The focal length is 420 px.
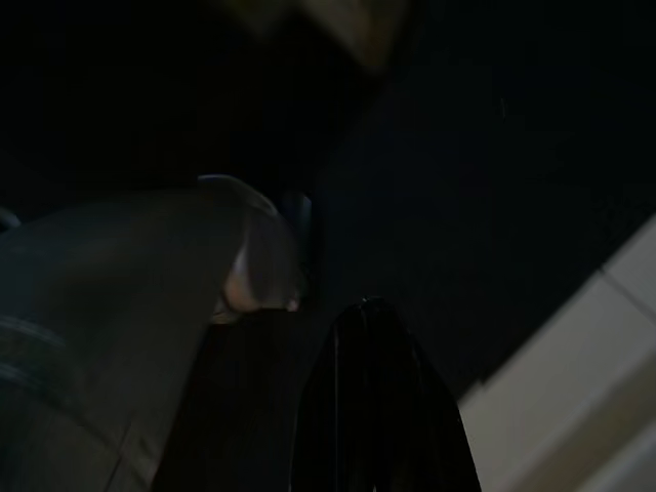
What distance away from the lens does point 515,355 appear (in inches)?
25.59

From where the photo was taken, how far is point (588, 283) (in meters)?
0.604

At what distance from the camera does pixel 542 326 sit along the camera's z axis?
0.638 metres

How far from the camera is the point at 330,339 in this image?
0.086m

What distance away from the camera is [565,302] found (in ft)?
2.047

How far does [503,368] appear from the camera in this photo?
2.155 feet

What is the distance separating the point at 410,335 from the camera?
0.086 metres
